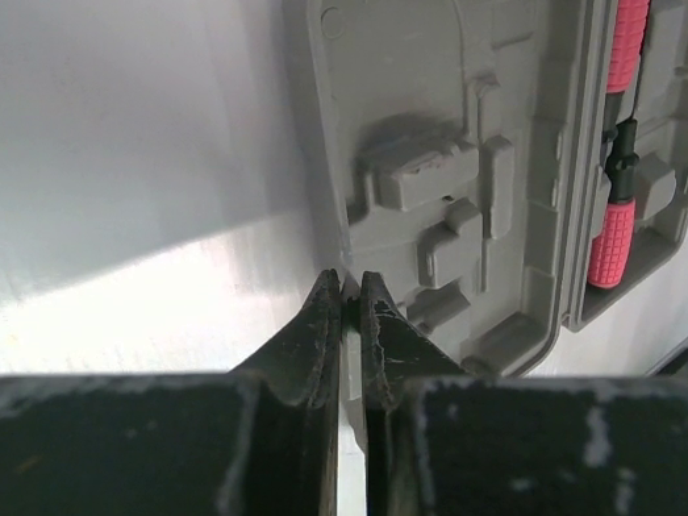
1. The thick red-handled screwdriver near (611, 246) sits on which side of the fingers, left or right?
right
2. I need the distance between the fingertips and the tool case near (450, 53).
3.3 inches
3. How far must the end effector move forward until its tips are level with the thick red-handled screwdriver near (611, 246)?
3.2 inches
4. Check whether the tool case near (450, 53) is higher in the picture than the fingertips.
yes
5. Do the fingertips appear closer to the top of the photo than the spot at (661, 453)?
yes
